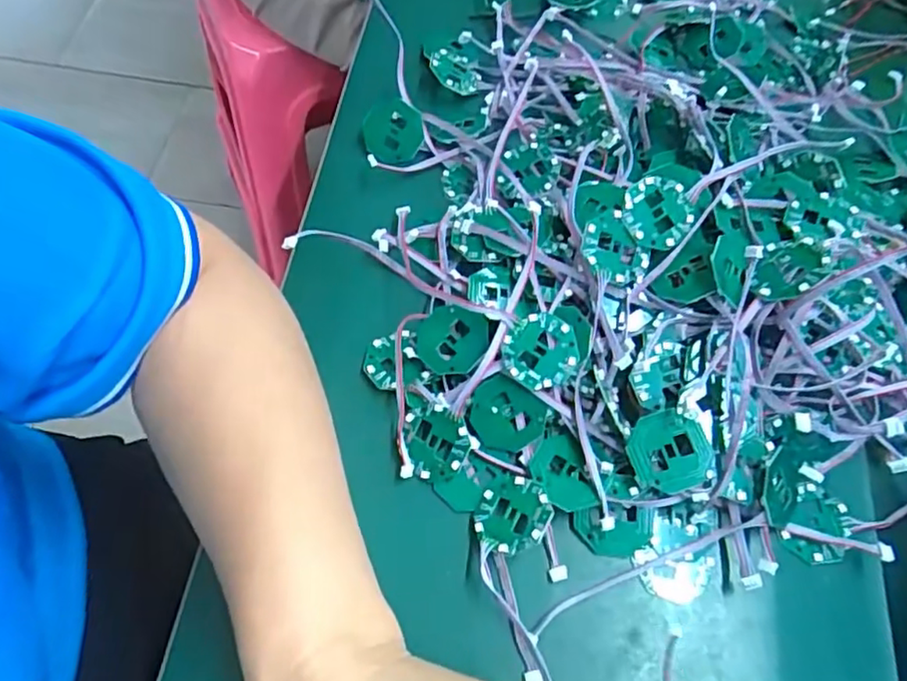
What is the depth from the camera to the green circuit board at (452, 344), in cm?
30.2
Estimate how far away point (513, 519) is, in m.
0.270
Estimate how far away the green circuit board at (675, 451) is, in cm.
27.5
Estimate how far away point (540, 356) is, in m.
0.289
